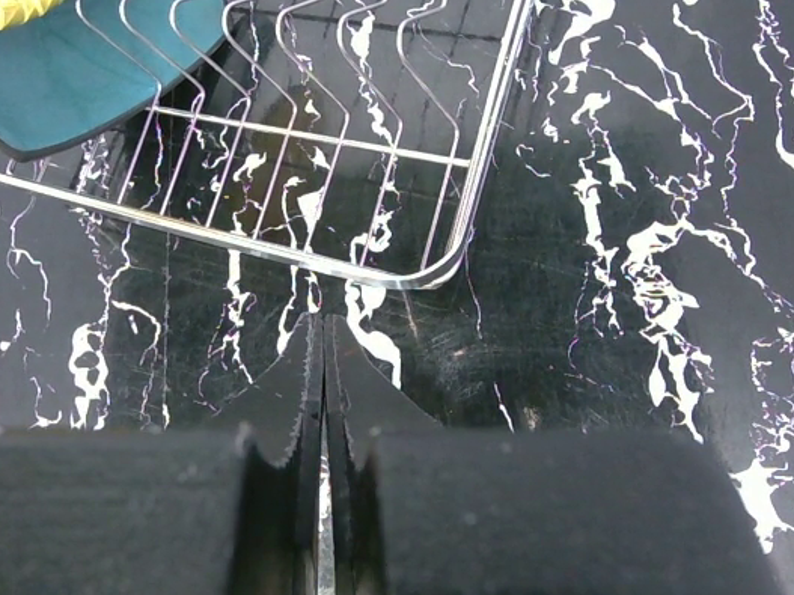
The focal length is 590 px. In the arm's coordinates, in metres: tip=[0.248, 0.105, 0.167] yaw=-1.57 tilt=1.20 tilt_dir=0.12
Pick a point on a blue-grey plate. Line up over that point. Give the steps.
Blue-grey plate: pixel (41, 85)
Spot straight below the gripper: (418, 386)
Error right in the picture ~ -0.168 m
Error up in the picture ~ 0.146 m
Picture right, in the arm's axes = (cos(yaw), sin(yaw)) = (cos(-1.57), sin(-1.57)) = (0.001, -1.000)
Picture up, in the arm's axes = (-sin(yaw), cos(yaw)) = (1.000, 0.001)
Move = error right * picture right + error up * picture up = -0.168 * (0.001, -1.000) + 0.146 * (1.000, 0.001) = (0.146, 0.168) m
Target = tip + move = (0.248, 0.105) + (0.146, 0.168) = (0.394, 0.273) m
Distance to move = sqrt(0.146**2 + 0.168**2) = 0.223 m
Already lined up (within 0.02 m)? 0.223 >= 0.02, so no
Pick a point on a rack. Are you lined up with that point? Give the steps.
Rack: pixel (321, 145)
Spot straight below the gripper: (418, 386)
Error right in the picture ~ -0.048 m
Error up in the picture ~ 0.138 m
Picture right, in the arm's axes = (cos(yaw), sin(yaw)) = (cos(-1.57), sin(-1.57)) = (0.001, -1.000)
Picture up, in the arm's axes = (-sin(yaw), cos(yaw)) = (1.000, 0.001)
Move = error right * picture right + error up * picture up = -0.048 * (0.001, -1.000) + 0.138 * (1.000, 0.001) = (0.138, 0.048) m
Target = tip + move = (0.248, 0.105) + (0.138, 0.048) = (0.386, 0.153) m
Distance to move = sqrt(0.138**2 + 0.048**2) = 0.146 m
Lined up (within 0.02 m)? 0.146 >= 0.02, so no
